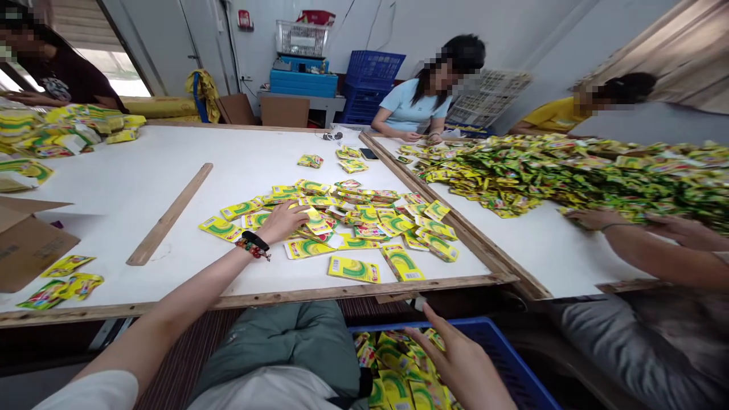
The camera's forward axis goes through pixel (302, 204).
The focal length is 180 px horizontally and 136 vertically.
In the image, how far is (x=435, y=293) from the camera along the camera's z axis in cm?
95.9

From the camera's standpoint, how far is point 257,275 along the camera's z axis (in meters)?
0.383

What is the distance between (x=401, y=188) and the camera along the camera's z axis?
0.719 m

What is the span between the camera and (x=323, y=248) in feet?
1.445

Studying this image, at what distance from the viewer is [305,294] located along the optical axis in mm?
342

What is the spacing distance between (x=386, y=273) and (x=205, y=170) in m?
0.721

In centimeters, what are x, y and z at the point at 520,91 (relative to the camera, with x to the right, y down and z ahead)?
(282.9, -194.7, 230.7)

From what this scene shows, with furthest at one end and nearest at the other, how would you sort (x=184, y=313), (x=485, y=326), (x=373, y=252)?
(x=485, y=326) → (x=373, y=252) → (x=184, y=313)

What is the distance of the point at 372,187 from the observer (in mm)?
708

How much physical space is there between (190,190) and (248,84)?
2.757 meters

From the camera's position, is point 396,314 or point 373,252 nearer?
point 373,252

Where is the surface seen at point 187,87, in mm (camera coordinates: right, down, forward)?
(-974, -1297, 1486)

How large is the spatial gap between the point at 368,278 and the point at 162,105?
2.356 meters

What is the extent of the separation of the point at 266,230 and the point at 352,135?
3.405 feet

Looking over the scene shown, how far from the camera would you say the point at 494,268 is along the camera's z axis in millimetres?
454

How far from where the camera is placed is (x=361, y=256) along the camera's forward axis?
436 millimetres

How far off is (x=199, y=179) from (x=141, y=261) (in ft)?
1.220

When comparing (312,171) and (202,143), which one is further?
(202,143)

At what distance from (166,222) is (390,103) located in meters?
1.406

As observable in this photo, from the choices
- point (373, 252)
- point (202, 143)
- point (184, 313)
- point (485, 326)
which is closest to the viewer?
point (184, 313)

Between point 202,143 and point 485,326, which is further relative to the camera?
point 202,143

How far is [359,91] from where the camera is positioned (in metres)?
2.074

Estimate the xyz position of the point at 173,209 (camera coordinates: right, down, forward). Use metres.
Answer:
(-0.364, 0.019, 0.497)
